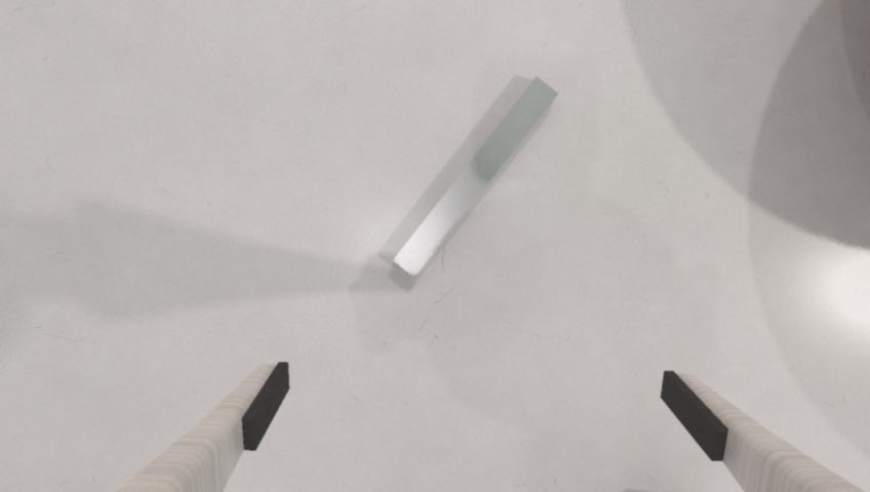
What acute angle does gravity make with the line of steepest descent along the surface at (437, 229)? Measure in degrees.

90 deg

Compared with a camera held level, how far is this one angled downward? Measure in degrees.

84 deg

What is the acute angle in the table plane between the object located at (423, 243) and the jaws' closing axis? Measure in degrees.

53 deg

